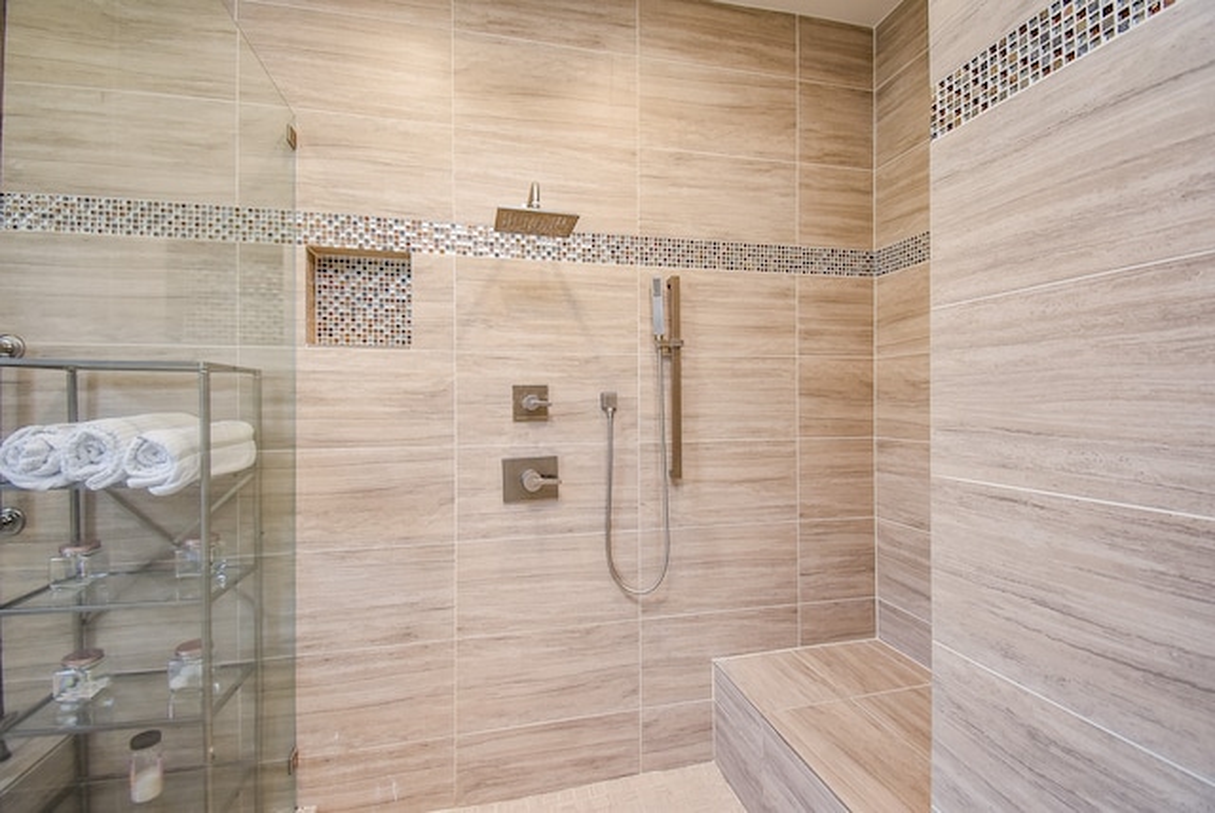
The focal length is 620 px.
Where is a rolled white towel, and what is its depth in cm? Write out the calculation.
Location: (185, 456)
Edges: (126, 470), (253, 441)
Size in the image = sqrt((253 - 126)^2 + (470 - 441)^2) = 130 px
Actual size: about 26.7 cm
Depth = focal length * actual size / size in the image = 620 * 26.7 / 130 = 127.3 cm
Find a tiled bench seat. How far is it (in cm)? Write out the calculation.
Location: (824, 728)
Edges: (714, 718), (931, 737)
Size in the image = sqrt((931 - 714)^2 + (737 - 718)^2) = 218 px
Actual size: about 59.5 cm
Depth = focal length * actual size / size in the image = 620 * 59.5 / 218 = 169.2 cm
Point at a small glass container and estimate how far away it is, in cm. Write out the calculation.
Location: (147, 766)
Edges: (143, 802), (149, 730)
Size in the image = sqrt((149 - 143)^2 + (802 - 730)^2) = 72 px
Actual size: about 15.8 cm
Depth = focal length * actual size / size in the image = 620 * 15.8 / 72 = 136.1 cm
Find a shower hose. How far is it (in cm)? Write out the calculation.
Location: (665, 494)
Edges: (635, 595), (657, 346)
Size in the image = sqrt((657 - 635)^2 + (595 - 346)^2) = 250 px
Actual size: about 76.6 cm
Depth = focal length * actual size / size in the image = 620 * 76.6 / 250 = 190.0 cm
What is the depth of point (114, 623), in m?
1.332
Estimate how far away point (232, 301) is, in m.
1.506
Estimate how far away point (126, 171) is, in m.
1.312
